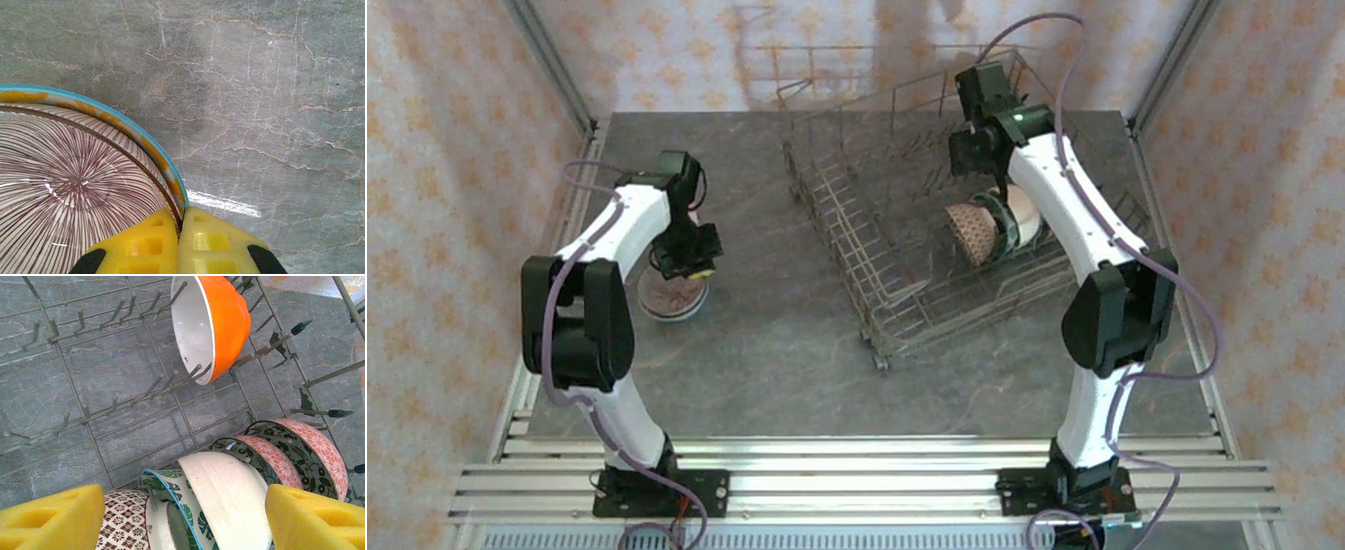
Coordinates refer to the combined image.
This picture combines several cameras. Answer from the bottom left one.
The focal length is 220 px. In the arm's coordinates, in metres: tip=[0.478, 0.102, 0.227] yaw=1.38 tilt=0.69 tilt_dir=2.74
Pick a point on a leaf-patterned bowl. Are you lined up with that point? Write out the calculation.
Leaf-patterned bowl: at (182, 501)
Going straight down, the gripper lands at: (165, 478)
Error right in the picture ≈ 0.012 m
Error up in the picture ≈ -0.017 m
Picture right, in the arm's axes = (cos(yaw), sin(yaw)) = (cos(1.38), sin(1.38)) = (0.190, 0.982)
Picture up, in the arm's axes = (-sin(yaw), cos(yaw)) = (-0.982, 0.190)
Move = error right × picture right + error up × picture up = 0.012 × (0.190, 0.982) + (-0.017) × (-0.982, 0.190) = (0.019, 0.009) m
Goal = tip + move = (0.478, 0.102) + (0.019, 0.009) = (0.497, 0.111) m
Distance to move = √(0.019² + 0.009²) = 0.021 m
Lined up (within 0.02 m)? 0.021 ≥ 0.02, so no
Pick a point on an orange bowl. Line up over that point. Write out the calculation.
Orange bowl: at (214, 324)
Going straight down, the gripper lands at: (165, 478)
Error right in the picture ≈ 0.033 m
Error up in the picture ≈ 0.121 m
Picture right, in the arm's axes = (cos(yaw), sin(yaw)) = (cos(1.38), sin(1.38)) = (0.190, 0.982)
Picture up, in the arm's axes = (-sin(yaw), cos(yaw)) = (-0.982, 0.190)
Move = error right × picture right + error up × picture up = 0.033 × (0.190, 0.982) + 0.121 × (-0.982, 0.190) = (-0.113, 0.055) m
Goal = tip + move = (0.478, 0.102) + (-0.113, 0.055) = (0.365, 0.157) m
Distance to move = √((-0.113)² + 0.055²) = 0.126 m
Lined up already (within 0.02 m)? 0.126 ≥ 0.02, so no
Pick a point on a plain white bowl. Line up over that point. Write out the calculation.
Plain white bowl: at (228, 501)
Going straight down, the gripper lands at: (165, 478)
Error right in the picture ≈ 0.045 m
Error up in the picture ≈ -0.016 m
Picture right, in the arm's axes = (cos(yaw), sin(yaw)) = (cos(1.38), sin(1.38)) = (0.190, 0.982)
Picture up, in the arm's axes = (-sin(yaw), cos(yaw)) = (-0.982, 0.190)
Move = error right × picture right + error up × picture up = 0.045 × (0.190, 0.982) + (-0.016) × (-0.982, 0.190) = (0.024, 0.041) m
Goal = tip + move = (0.478, 0.102) + (0.024, 0.041) = (0.502, 0.143) m
Distance to move = √(0.024² + 0.041²) = 0.048 m
Lined up already (within 0.02 m)? 0.048 ≥ 0.02, so no
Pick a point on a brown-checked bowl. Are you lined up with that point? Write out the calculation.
Brown-checked bowl: at (122, 524)
Going straight down, the gripper lands at: (165, 478)
Error right in the picture ≈ -0.032 m
Error up in the picture ≈ -0.033 m
Picture right, in the arm's axes = (cos(yaw), sin(yaw)) = (cos(1.38), sin(1.38)) = (0.190, 0.982)
Picture up, in the arm's axes = (-sin(yaw), cos(yaw)) = (-0.982, 0.190)
Move = error right × picture right + error up × picture up = -0.032 × (0.190, 0.982) + (-0.033) × (-0.982, 0.190) = (0.026, -0.038) m
Goal = tip + move = (0.478, 0.102) + (0.026, -0.038) = (0.504, 0.064) m
Distance to move = √(0.026² + (-0.038)²) = 0.046 m
Lined up (within 0.02 m)? 0.046 ≥ 0.02, so no
